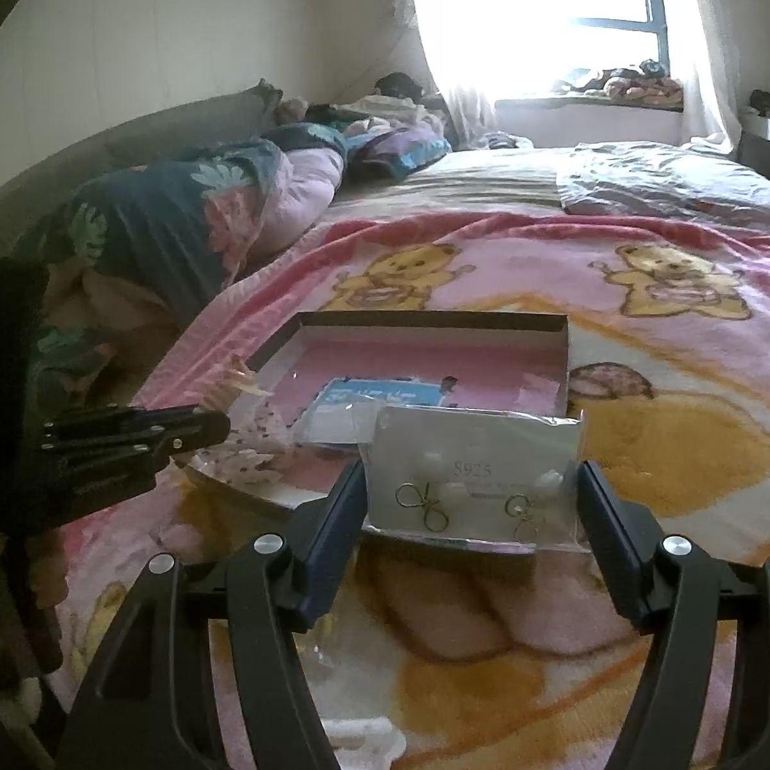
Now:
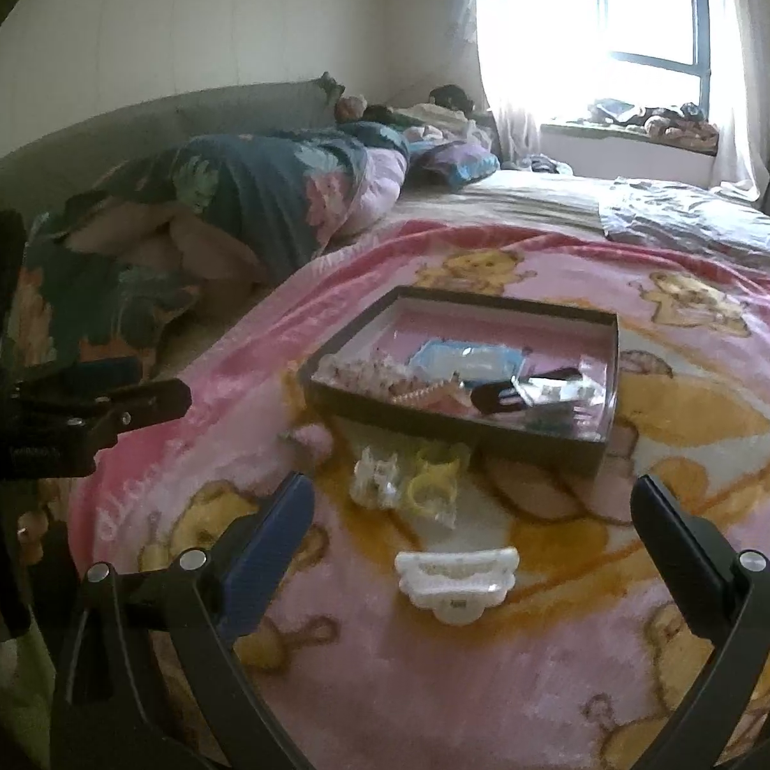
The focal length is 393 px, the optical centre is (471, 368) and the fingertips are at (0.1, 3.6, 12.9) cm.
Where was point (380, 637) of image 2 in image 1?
out of view
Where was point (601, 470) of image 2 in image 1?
[540, 573]
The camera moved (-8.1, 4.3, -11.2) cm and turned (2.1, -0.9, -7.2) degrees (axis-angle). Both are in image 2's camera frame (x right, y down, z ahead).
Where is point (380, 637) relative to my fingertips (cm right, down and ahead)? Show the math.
In image 1: out of view, so can't triangulate
Depth ≈ 19.4 cm
Right of the camera ≈ -5.6 cm
Down from the camera ≈ 16.4 cm
From the fingertips = (right, down, depth) - fingertips = (-5.6, 16.4, 19.4) - (0.1, 3.6, 12.9) = (-5.7, 12.8, 6.5) cm
Between the fingers? no
